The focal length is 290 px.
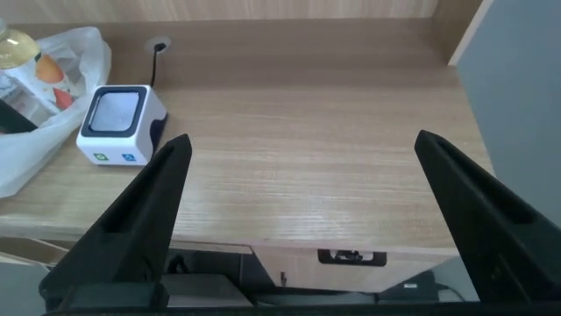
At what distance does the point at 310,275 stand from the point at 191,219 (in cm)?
40.7

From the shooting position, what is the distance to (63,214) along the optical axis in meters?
0.402

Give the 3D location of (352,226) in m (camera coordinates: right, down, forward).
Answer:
(0.098, 0.092, 0.379)

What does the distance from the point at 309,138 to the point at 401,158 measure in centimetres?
14.2

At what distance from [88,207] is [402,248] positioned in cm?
43.6

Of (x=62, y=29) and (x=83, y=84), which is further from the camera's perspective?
(x=62, y=29)

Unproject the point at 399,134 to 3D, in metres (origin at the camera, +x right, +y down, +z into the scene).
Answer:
(0.190, -0.035, 0.451)

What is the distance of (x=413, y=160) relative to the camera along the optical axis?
0.427m

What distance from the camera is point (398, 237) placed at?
14.55 inches

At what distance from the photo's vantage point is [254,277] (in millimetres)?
991

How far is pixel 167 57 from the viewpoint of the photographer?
576 mm

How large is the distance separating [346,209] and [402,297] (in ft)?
2.501

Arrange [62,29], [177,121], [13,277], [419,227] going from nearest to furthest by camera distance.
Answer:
[419,227]
[177,121]
[62,29]
[13,277]

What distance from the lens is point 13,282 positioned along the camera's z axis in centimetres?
103.8

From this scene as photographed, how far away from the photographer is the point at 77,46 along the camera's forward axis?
0.522 meters

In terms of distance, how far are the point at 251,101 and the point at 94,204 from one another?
288 millimetres

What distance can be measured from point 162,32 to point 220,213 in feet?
1.484

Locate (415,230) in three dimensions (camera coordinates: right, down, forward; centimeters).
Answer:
(18.0, 9.7, 37.3)

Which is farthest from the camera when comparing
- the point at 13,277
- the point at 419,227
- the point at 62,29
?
the point at 13,277

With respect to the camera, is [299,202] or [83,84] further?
[83,84]

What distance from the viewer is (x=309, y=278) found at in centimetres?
74.0

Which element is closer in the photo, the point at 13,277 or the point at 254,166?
the point at 254,166

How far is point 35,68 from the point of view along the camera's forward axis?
0.422 metres
